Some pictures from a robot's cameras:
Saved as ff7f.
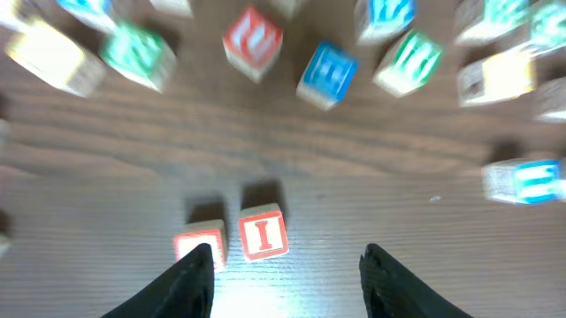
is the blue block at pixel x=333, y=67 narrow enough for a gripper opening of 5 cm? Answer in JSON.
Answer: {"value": true}
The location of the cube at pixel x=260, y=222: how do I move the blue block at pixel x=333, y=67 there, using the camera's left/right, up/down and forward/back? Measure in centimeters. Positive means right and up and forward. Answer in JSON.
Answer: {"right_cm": -5.0, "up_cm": -10.6, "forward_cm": -0.2}
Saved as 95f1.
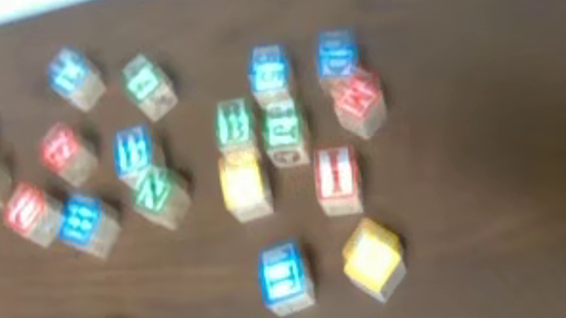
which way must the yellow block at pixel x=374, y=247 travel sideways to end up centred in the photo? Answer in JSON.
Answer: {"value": "left"}
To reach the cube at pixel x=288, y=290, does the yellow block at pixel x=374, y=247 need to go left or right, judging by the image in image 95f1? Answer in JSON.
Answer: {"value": "left"}
